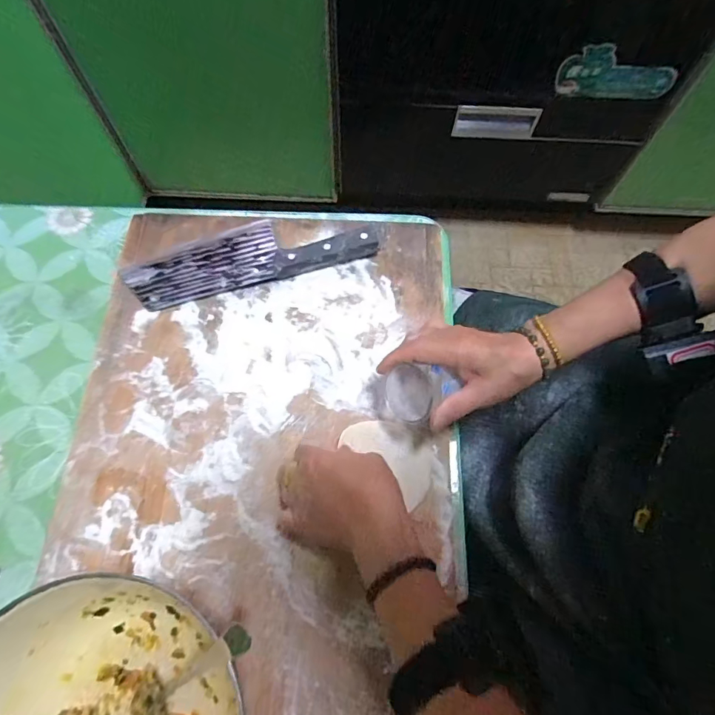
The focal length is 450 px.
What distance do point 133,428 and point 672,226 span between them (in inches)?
51.83

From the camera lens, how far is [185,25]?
77.6cm

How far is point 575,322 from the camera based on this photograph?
0.372 meters

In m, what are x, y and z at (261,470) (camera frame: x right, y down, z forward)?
(-0.089, 0.105, 0.415)

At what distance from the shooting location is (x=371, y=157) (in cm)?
97.4

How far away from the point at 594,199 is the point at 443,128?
0.414 m

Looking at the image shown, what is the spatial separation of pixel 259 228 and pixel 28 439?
320 millimetres

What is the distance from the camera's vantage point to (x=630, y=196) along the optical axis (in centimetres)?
100.6

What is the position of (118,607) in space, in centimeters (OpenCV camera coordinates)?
(-19.4, 20.2, 36.1)

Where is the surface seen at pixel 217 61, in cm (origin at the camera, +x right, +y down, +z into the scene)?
(-26.5, -56.0, 84.3)

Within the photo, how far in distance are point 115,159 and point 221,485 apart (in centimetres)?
83.8

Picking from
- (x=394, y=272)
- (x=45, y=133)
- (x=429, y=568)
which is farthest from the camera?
(x=45, y=133)

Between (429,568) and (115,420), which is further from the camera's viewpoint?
(115,420)

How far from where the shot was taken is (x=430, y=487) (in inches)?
16.16

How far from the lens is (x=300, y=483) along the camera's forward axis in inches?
13.83

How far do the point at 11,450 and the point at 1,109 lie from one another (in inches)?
27.48

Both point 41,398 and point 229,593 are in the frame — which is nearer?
point 229,593

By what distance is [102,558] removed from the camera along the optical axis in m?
0.388

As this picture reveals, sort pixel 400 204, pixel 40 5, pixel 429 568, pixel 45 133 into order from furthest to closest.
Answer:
pixel 400 204 → pixel 45 133 → pixel 40 5 → pixel 429 568

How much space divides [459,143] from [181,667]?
37.05 inches

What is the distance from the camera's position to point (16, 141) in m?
0.832

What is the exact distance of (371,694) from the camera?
1.156ft

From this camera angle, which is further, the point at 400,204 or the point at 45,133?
the point at 400,204
